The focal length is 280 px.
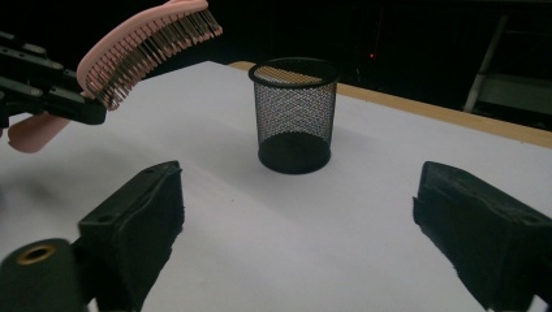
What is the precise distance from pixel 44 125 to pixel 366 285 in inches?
11.49

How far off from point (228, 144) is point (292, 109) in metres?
0.121

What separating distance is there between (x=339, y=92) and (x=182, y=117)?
28.2 centimetres

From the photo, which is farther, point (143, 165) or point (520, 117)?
point (520, 117)

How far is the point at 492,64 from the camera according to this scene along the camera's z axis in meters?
1.347

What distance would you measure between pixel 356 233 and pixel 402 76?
1759mm

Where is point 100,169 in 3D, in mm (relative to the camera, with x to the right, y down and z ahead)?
(-192, 14, 311)

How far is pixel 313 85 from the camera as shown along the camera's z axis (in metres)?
0.241

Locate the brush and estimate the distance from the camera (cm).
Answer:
[143,48], 20.7 cm

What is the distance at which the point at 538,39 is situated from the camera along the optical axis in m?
1.231

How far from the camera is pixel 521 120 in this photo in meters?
1.551

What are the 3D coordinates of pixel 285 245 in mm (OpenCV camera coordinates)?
(9, 69, 220)

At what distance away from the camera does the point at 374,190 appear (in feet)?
0.889

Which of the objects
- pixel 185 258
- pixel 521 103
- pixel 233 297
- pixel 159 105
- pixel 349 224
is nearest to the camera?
pixel 233 297

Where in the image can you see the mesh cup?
(296, 116)

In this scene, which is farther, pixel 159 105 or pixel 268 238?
pixel 159 105

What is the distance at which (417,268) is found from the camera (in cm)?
20.0

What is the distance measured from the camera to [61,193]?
0.914ft

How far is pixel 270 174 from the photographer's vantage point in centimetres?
29.6
